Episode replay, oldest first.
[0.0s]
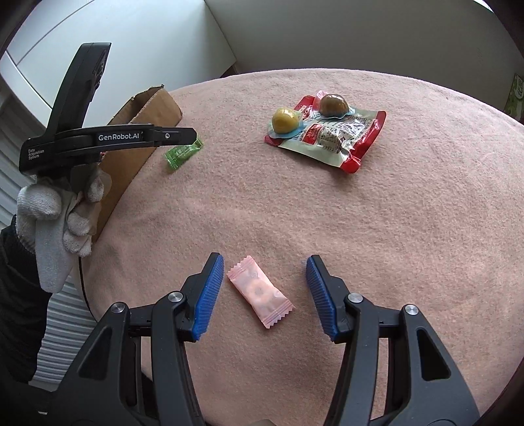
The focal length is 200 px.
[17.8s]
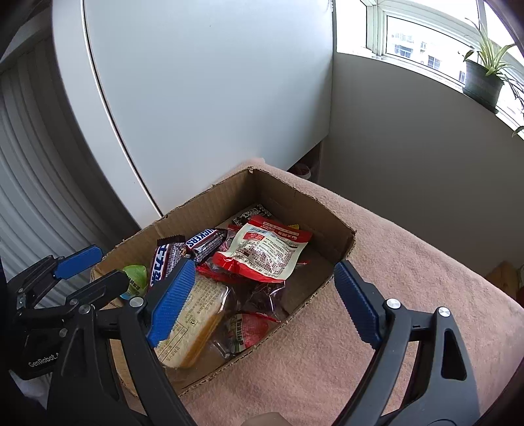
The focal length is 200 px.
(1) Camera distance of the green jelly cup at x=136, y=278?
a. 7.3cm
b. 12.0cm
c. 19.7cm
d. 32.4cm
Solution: c.
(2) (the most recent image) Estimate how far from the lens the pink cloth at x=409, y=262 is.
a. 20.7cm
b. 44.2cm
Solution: a.
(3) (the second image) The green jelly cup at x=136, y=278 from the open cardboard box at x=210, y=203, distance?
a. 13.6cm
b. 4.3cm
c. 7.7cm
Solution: a.
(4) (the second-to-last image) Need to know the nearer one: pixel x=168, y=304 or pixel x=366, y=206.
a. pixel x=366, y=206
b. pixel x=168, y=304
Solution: b.
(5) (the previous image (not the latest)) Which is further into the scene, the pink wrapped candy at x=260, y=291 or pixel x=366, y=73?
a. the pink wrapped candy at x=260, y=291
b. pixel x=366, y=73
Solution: b.
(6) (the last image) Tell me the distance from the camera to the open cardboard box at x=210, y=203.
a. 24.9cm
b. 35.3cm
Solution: a.
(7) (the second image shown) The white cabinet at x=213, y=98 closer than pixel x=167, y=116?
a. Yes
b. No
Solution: b.
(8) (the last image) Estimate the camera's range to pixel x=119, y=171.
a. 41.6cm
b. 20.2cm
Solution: b.
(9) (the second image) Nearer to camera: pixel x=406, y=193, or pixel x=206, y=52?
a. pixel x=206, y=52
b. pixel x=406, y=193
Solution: a.
